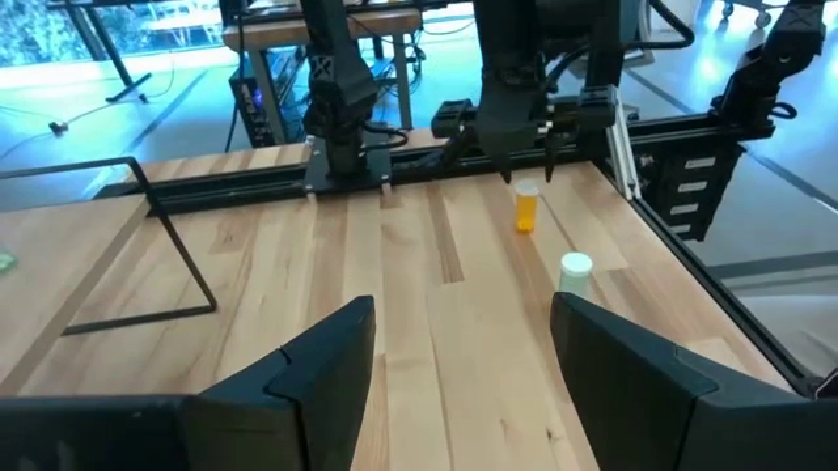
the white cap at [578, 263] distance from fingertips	298 mm.
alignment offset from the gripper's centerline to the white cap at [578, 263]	127 mm right, then 94 mm down.
